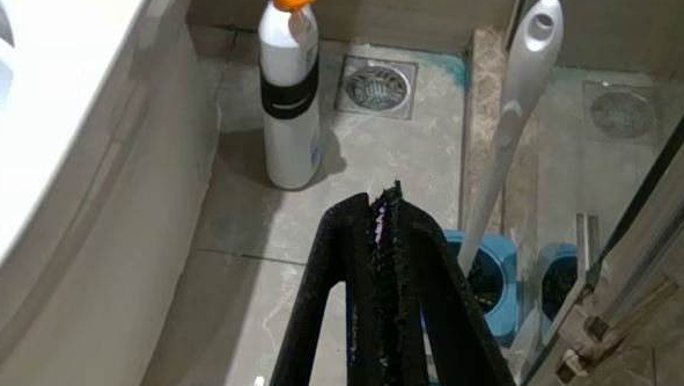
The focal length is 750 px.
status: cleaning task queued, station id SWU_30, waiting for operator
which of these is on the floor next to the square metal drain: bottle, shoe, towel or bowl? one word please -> bottle
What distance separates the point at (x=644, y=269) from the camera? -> 38.5 cm
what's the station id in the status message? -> it's SWU_30
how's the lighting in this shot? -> it's uneven, with the white surface at the upper left blown out and the floor a lot dimmer.
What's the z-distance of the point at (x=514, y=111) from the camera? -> 46.5 cm
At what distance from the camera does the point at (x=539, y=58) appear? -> 43.3 cm
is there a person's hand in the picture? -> no, there isn't
